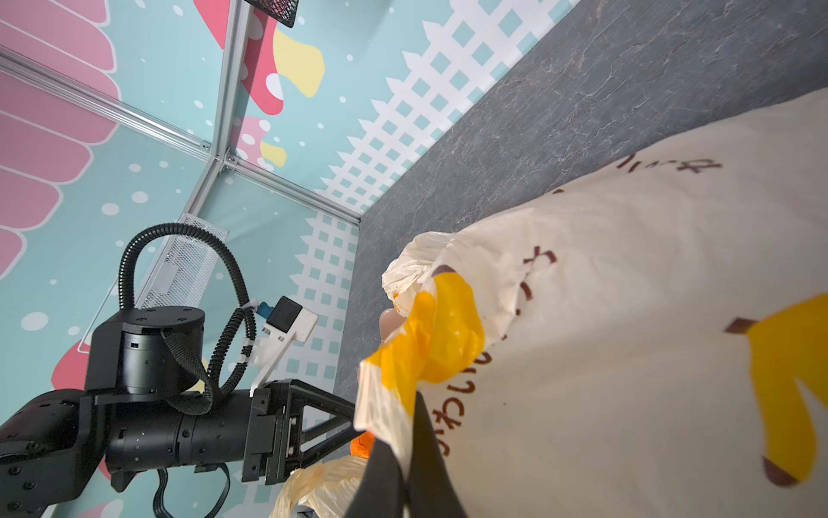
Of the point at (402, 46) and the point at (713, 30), the point at (402, 46) is higher.
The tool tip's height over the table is 23.8 cm.
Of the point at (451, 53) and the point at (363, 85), the point at (451, 53) is lower.
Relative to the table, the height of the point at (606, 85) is 0.0 cm.
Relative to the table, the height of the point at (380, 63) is 17.6 cm.
